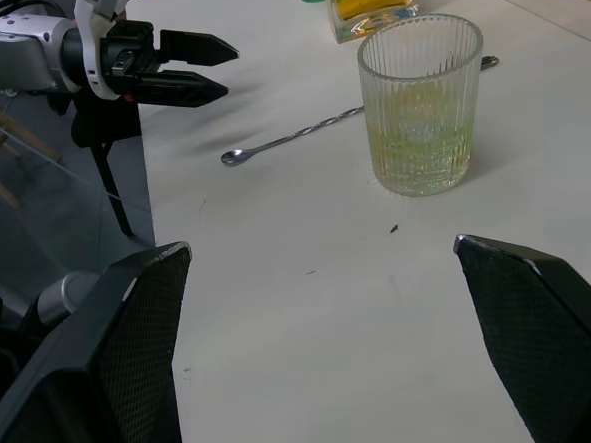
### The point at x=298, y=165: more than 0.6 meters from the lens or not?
Nope

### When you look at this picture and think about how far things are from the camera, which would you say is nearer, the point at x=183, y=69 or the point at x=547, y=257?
The point at x=547, y=257

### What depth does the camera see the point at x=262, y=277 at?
0.262 meters

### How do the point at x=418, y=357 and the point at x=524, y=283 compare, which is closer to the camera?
The point at x=524, y=283

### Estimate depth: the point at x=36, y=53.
0.321 meters

